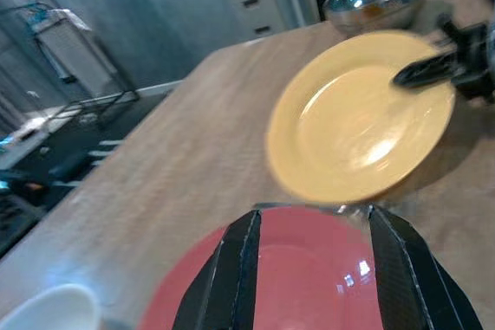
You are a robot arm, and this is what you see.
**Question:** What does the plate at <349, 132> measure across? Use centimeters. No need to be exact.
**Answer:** 22

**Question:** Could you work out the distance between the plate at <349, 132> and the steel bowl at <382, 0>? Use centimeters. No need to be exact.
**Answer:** 27

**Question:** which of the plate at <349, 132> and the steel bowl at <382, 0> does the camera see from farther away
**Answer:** steel bowl

